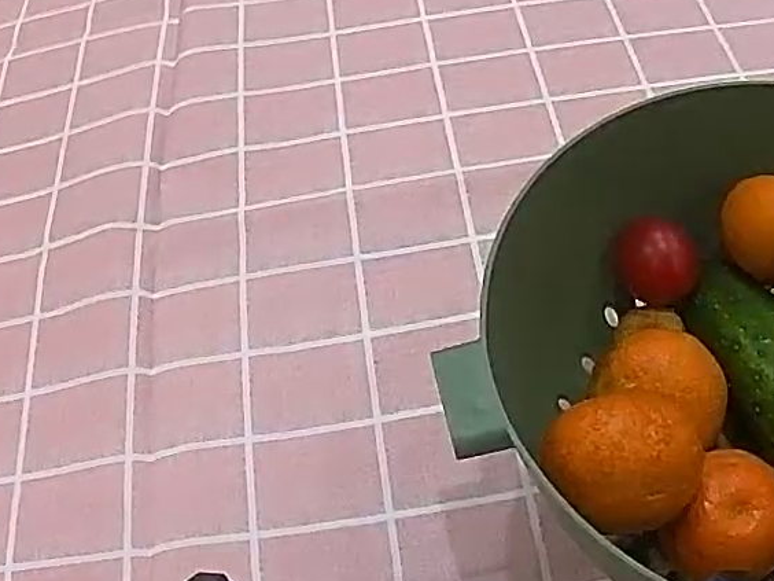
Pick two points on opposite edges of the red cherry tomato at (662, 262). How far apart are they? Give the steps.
Actual size: about 3.0 cm
Edge pixels: (614, 262), (700, 262)
Apparent size = 700 - 614 = 86 px
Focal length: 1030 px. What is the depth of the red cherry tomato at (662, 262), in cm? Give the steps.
Distance from the camera = focal length * actual size / apparent size = 1030 * 3.0 / 86 = 35.9 cm
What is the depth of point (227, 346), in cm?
38.9
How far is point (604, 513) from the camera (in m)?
0.283
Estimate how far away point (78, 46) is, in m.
0.518
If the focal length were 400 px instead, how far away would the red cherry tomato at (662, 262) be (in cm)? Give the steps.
Distance from the camera = focal length * actual size / apparent size = 400 * 3.0 / 86 = 14.0 cm
